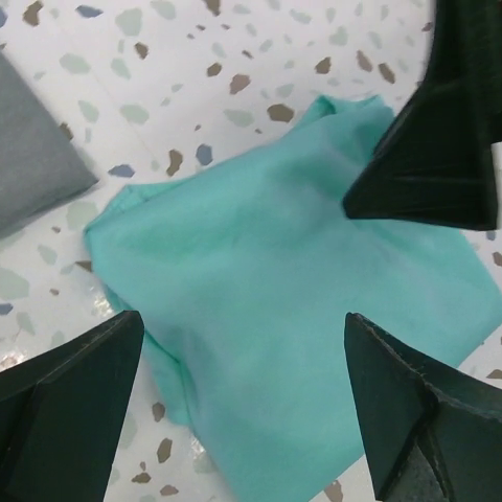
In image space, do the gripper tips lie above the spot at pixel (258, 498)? yes
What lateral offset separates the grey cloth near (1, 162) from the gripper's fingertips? 5.5 inches to the left
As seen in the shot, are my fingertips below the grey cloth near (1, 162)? yes
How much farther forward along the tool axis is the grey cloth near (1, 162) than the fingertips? 4.3 inches
